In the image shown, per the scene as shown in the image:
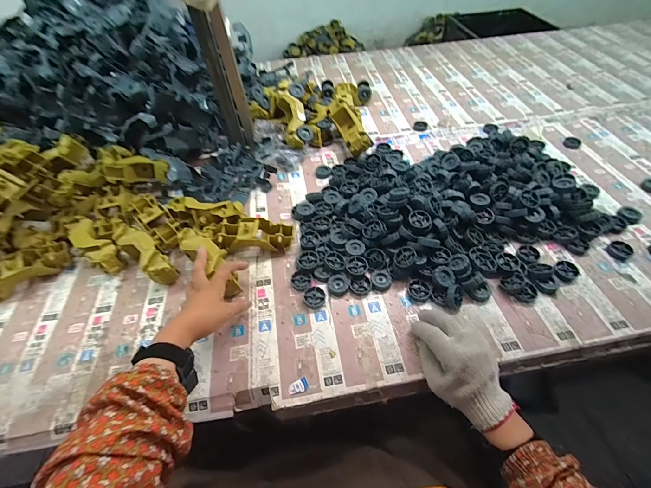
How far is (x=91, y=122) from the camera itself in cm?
70.3

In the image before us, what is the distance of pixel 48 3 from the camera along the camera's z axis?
68.2 cm

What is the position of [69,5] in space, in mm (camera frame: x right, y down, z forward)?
(-569, -530, 678)

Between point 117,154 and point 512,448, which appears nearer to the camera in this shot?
point 512,448

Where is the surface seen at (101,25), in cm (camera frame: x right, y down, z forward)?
(-48.9, -47.7, 66.6)

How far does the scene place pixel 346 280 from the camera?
1.822 ft

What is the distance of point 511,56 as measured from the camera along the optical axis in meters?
1.052

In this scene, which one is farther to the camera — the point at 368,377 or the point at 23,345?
the point at 23,345

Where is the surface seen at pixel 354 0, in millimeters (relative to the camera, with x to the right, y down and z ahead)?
(171, -1438, 1799)

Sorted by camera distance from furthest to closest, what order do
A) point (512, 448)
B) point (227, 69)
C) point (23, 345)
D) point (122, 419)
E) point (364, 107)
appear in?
point (364, 107) > point (227, 69) > point (23, 345) > point (512, 448) > point (122, 419)

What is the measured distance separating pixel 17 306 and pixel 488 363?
0.825 meters

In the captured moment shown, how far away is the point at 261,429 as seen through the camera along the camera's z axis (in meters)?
0.612

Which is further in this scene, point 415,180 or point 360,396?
point 415,180

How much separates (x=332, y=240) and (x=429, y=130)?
1.582 feet

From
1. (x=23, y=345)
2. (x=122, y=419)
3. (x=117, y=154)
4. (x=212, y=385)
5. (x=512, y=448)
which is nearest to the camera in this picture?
(x=122, y=419)

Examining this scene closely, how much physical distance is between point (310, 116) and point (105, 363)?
2.341ft

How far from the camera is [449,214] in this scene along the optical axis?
0.594 m

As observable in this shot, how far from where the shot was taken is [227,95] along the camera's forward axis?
27.01 inches

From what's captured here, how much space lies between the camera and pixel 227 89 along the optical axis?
2.219ft

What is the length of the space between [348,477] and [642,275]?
61.0 cm

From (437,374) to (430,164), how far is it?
46.2 cm

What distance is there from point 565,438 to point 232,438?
105.1 cm

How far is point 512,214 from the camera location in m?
0.606
